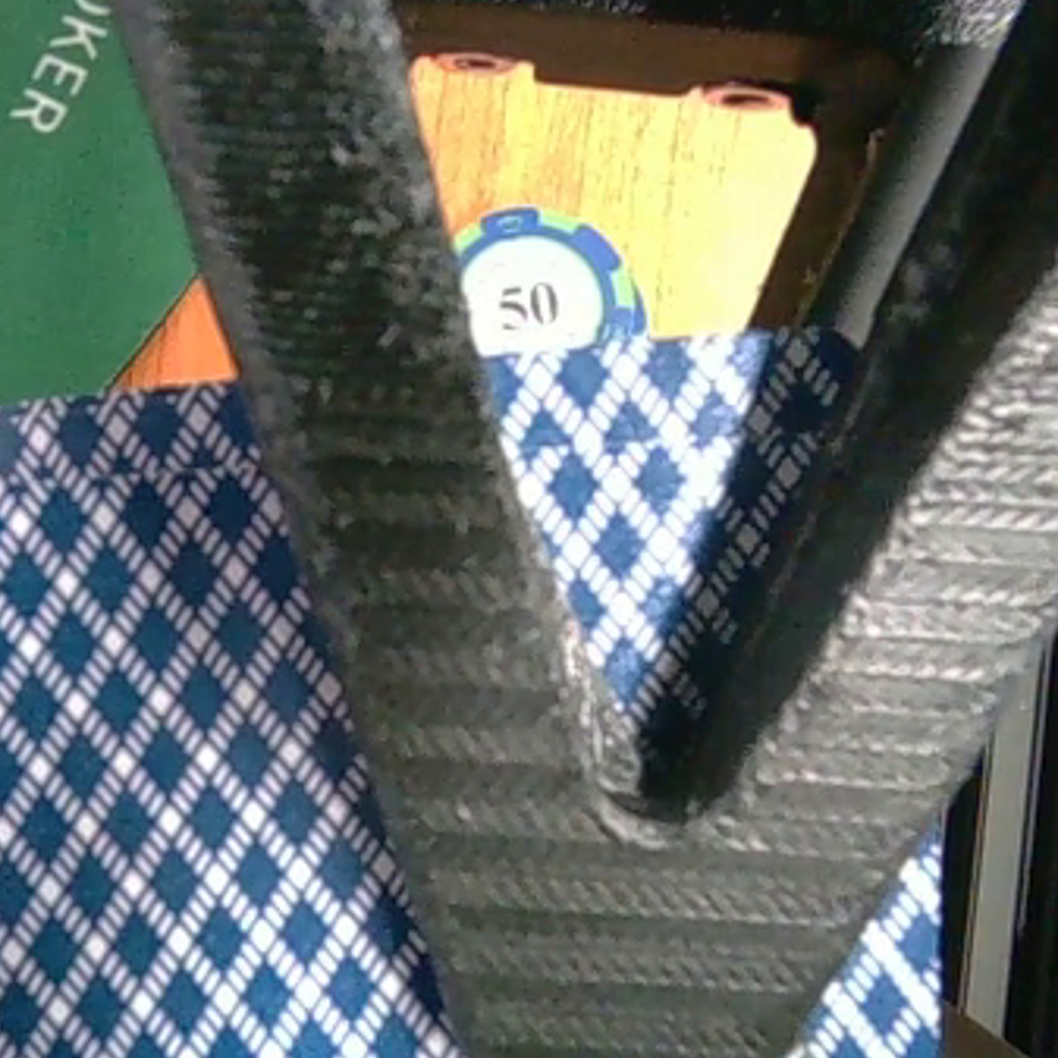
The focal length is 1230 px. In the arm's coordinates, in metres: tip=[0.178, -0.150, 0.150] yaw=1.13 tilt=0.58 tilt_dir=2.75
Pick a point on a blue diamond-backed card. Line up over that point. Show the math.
Blue diamond-backed card: at (58, 874)
Spot straight below the gripper: (364, 1004)
Gap right in the picture ≈ -0.015 m
Gap up in the picture ≈ 0.013 m
Picture right, in the arm's axes = (cos(yaw), sin(yaw)) = (cos(1.13), sin(1.13)) = (0.427, 0.904)
Picture up, in the arm's axes = (-sin(yaw), cos(yaw)) = (-0.904, 0.427)
Move = gap right × picture right + gap up × picture up = -0.015 × (0.427, 0.904) + 0.013 × (-0.904, 0.427) = (-0.018, -0.008) m
Target = tip + move = (0.178, -0.150) + (-0.018, -0.008) = (0.160, -0.158) m
Distance to move = √((-0.018)² + (-0.008)²) = 0.01970 m
Lined up before the move (within 0.02 m)? 0.01970 < 0.02, so yes
